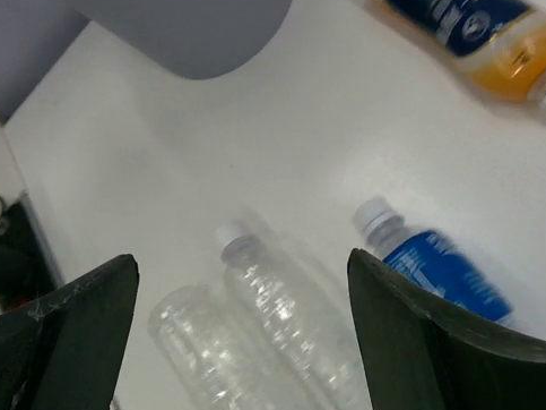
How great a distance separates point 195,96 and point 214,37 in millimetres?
92

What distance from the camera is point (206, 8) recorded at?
1.299ft

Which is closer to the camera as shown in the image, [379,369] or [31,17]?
[379,369]

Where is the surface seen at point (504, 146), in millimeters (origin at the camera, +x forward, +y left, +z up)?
(339, -174, 44)

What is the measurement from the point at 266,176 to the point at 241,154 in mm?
41

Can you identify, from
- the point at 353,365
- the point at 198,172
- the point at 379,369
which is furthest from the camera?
the point at 198,172

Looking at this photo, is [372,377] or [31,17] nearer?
[372,377]

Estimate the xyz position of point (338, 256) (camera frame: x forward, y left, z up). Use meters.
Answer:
(0.373, -0.054, -0.043)

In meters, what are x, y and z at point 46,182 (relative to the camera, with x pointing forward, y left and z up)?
(0.593, 0.307, 0.030)

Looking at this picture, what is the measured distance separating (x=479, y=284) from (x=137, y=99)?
0.447m

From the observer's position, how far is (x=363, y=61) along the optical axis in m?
0.418

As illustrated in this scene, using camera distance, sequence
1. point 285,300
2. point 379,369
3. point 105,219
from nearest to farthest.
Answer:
point 379,369 → point 285,300 → point 105,219

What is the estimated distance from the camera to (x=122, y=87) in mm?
575

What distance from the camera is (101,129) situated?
1.871 feet

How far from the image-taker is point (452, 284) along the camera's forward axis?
0.270 meters

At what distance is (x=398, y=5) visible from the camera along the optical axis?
0.362 meters

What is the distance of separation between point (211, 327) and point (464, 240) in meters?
0.219

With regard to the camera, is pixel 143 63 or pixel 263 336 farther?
pixel 143 63

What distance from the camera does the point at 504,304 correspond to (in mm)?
263

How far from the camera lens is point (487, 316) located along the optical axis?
0.847 ft

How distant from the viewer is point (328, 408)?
33.1 centimetres

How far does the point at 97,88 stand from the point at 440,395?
0.619m

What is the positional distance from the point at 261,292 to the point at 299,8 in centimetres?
30.2
